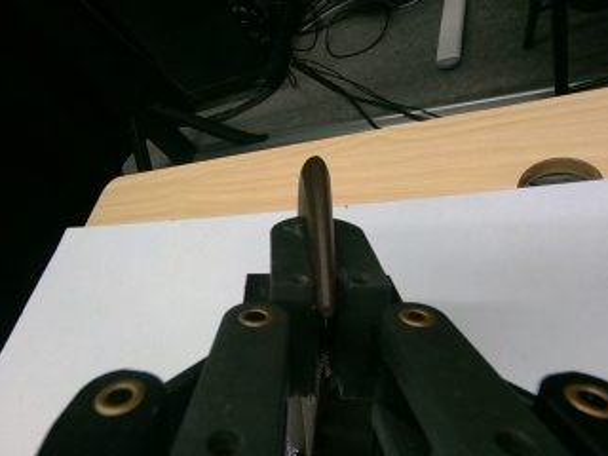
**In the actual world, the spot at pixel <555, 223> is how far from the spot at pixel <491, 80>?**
105.9 centimeters

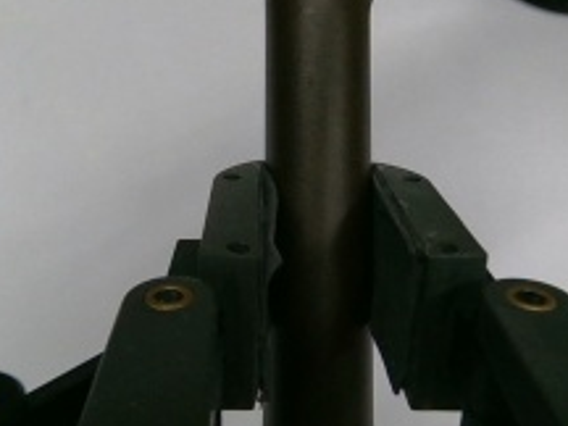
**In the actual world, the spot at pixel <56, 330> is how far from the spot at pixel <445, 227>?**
14.3 centimeters

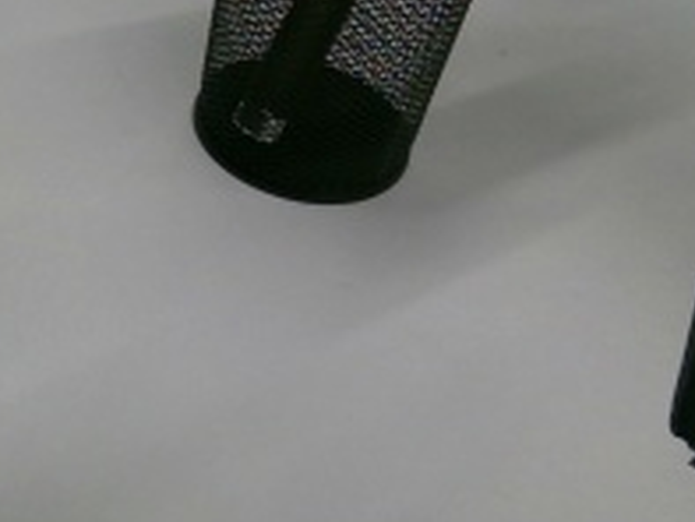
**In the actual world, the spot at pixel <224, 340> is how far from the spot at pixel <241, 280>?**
2.5 centimeters

